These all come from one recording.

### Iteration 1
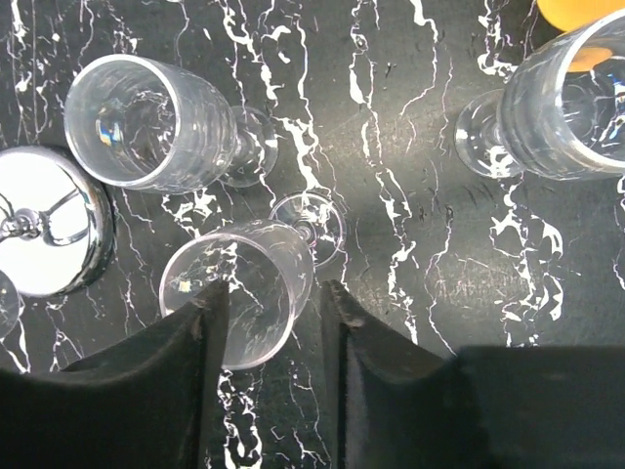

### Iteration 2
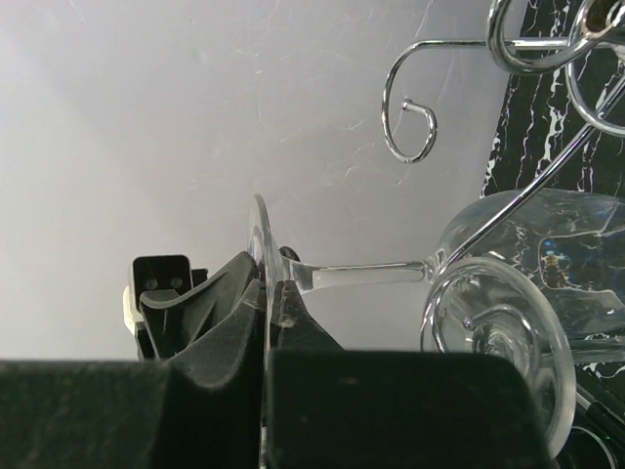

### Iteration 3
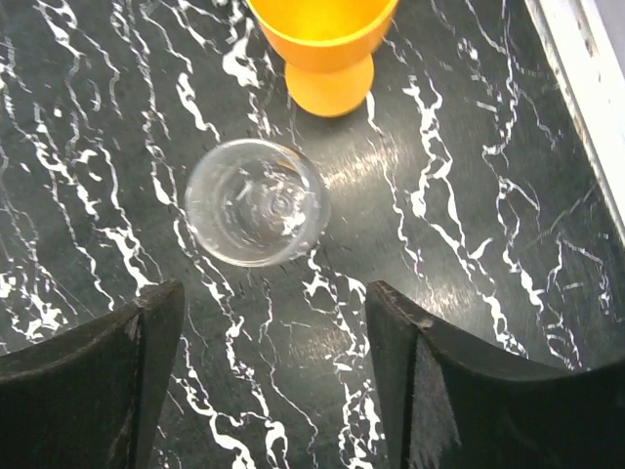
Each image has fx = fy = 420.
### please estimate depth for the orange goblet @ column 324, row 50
20.5 cm.

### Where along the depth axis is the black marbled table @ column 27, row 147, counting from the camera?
37.7 cm.

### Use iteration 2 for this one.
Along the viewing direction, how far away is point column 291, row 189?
58.2 cm.

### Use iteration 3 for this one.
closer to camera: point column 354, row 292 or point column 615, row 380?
Point column 615, row 380.

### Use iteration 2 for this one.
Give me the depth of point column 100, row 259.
55.0 cm.

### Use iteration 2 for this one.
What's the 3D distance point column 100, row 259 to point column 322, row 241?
30.8 cm.

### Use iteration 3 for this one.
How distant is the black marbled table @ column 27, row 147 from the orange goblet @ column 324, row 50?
31.9 cm.

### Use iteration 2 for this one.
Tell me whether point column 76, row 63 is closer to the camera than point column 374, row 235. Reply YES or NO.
YES.

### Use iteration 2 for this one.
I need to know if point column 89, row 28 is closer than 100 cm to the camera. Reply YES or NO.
YES.

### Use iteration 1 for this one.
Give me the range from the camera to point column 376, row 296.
36.3 cm.

